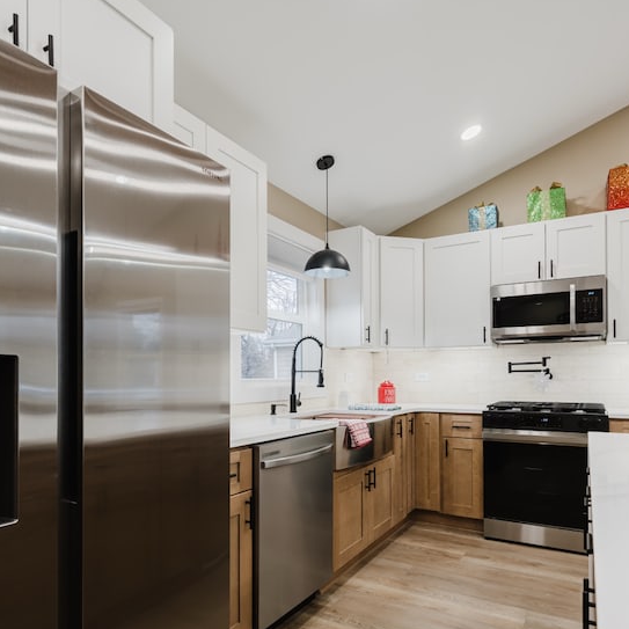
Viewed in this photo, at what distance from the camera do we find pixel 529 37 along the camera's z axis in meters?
2.96

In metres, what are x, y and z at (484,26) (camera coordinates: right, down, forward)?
(0.93, -1.56, 2.80)

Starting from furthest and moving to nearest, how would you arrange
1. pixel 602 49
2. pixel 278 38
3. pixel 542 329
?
pixel 542 329, pixel 602 49, pixel 278 38

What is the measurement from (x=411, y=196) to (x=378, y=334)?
3.99 feet

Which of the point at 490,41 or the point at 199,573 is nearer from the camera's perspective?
the point at 199,573

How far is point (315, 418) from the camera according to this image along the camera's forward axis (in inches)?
137

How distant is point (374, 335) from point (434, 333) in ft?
1.77

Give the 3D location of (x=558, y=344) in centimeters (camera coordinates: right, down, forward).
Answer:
(199, 25, 406)

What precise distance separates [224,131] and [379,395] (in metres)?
2.52

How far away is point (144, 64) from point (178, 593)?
5.40 feet

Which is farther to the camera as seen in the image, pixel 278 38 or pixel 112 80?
pixel 278 38

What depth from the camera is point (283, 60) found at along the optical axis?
2650mm

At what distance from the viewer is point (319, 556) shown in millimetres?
2524

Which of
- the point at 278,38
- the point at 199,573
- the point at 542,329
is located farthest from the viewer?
the point at 542,329

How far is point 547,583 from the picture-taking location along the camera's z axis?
2.80 metres

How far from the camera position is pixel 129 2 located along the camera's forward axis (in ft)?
5.50

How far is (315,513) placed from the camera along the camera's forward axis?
250cm

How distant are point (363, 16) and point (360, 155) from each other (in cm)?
115

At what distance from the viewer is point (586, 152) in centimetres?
408

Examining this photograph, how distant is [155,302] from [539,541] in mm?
3217

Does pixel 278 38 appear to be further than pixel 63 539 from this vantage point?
Yes

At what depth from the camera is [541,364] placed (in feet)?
13.5

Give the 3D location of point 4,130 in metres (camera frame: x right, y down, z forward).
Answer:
(-0.61, -0.36, 1.03)
